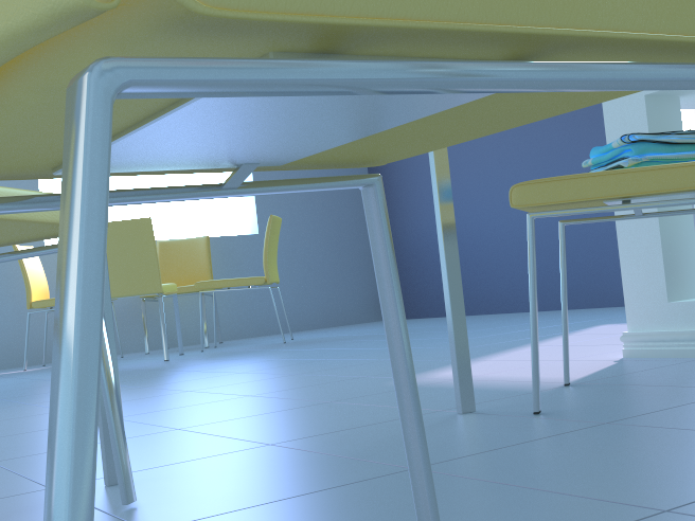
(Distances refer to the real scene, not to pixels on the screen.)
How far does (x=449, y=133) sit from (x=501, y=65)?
0.29 metres

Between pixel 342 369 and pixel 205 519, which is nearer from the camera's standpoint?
pixel 205 519

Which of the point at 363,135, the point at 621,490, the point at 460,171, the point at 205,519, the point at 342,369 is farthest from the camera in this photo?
the point at 460,171

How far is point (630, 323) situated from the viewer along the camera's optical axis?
2307 mm

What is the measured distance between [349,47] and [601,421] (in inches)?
43.9

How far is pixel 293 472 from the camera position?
1.24 m

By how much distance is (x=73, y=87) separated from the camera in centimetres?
31

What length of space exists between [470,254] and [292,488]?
511 centimetres

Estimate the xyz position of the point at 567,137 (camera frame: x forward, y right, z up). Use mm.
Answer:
(5389, 1255, 704)

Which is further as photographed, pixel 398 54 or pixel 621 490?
pixel 621 490

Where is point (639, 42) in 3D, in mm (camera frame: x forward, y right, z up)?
(462, 143, 106)

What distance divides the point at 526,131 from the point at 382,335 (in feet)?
5.54

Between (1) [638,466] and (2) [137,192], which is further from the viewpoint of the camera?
(1) [638,466]

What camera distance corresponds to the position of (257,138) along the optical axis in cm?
58

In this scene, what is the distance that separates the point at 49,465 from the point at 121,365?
4.36m

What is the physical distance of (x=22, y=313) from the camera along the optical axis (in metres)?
5.65

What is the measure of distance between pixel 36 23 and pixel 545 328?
12.1 feet

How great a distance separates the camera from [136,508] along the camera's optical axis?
1.12 m

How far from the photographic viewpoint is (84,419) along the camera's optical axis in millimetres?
287

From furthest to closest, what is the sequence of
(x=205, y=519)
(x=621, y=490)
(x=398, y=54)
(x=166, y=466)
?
(x=166, y=466) > (x=205, y=519) > (x=621, y=490) > (x=398, y=54)

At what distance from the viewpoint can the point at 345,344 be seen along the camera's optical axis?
4280 mm

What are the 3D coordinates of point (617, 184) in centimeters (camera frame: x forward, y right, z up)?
(148, 42, 12)

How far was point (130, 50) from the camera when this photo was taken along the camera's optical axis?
36cm
